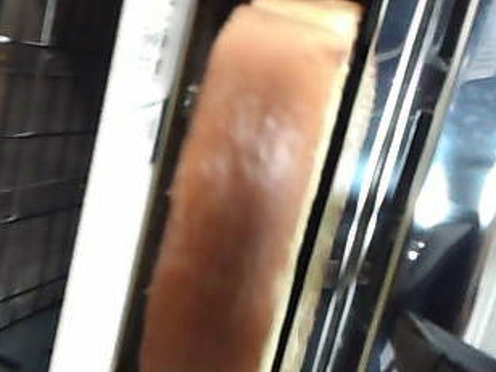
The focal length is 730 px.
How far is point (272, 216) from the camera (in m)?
0.104
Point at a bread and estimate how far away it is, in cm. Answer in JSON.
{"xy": [247, 176], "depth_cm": 10.3}
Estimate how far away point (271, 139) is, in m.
0.102
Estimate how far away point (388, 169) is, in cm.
13.8
